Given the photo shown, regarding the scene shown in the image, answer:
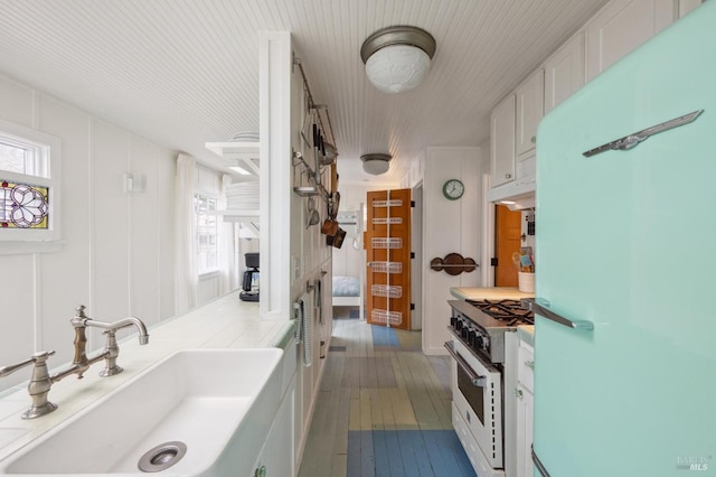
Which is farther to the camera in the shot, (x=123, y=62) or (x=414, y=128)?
(x=414, y=128)

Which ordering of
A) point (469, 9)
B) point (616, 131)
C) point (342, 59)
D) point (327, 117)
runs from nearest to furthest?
point (616, 131) < point (469, 9) < point (342, 59) < point (327, 117)

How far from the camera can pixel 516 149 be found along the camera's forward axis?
1.88 m

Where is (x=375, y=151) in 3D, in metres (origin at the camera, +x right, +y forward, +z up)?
(0.22, 3.56, 1.10)

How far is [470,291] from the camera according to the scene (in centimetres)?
227

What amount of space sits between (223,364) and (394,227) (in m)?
3.43

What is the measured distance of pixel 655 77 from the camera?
53 centimetres

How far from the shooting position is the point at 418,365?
9.83 feet

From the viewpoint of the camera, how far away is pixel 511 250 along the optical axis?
3.02m

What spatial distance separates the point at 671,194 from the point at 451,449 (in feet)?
6.25

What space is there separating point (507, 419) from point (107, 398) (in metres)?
1.55

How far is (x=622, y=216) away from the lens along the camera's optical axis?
0.60m

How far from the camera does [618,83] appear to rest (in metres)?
0.61

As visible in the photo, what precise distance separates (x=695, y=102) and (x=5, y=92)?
11.0 ft

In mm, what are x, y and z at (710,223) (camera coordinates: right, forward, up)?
(573, 456, 25)

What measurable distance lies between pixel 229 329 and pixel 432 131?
2.50m

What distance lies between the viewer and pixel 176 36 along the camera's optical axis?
146cm

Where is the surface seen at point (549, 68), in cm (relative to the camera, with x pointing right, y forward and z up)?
(108, 158, 95)

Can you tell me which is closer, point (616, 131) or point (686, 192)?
point (686, 192)

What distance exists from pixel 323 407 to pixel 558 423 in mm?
1846

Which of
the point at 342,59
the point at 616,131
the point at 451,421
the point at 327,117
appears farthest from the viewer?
the point at 327,117

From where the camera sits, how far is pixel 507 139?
6.59ft

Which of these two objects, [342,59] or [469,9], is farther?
[342,59]
